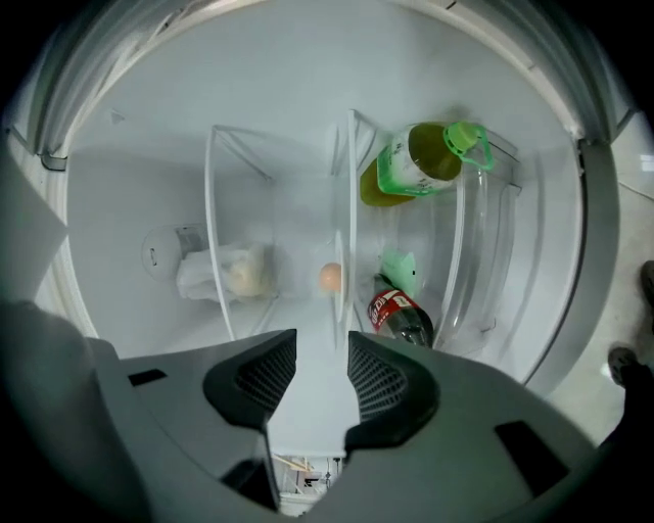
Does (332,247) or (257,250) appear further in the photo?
(332,247)

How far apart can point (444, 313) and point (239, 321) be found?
47.1 centimetres

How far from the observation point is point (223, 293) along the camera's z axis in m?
0.213

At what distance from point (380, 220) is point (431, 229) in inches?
6.86

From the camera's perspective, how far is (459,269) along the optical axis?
19.8 centimetres

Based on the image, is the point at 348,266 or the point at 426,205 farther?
the point at 426,205

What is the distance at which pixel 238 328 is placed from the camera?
1.126 feet

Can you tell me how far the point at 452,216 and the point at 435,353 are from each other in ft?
1.490

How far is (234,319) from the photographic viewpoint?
0.380m

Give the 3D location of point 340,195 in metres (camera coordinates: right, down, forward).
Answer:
(0.042, -0.191, 0.442)

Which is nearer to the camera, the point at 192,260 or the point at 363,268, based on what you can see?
the point at 192,260

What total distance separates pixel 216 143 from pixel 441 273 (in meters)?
0.633

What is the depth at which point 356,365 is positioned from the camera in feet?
0.288

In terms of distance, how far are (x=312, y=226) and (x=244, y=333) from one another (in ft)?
1.144

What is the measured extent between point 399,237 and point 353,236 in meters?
0.319

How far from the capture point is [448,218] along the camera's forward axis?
37.0cm

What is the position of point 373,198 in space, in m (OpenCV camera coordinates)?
(0.111, -0.145, 0.345)

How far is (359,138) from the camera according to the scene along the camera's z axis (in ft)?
0.728

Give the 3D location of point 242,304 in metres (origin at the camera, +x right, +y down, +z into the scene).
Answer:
(-0.271, 0.147, 0.451)

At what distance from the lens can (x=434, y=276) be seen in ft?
1.425

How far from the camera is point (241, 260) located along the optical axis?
1.081 feet

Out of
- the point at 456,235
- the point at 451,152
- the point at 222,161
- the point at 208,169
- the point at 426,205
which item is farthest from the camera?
the point at 426,205

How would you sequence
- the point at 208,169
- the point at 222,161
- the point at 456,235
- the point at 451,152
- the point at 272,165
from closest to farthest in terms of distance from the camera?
the point at 451,152 < the point at 208,169 < the point at 456,235 < the point at 222,161 < the point at 272,165
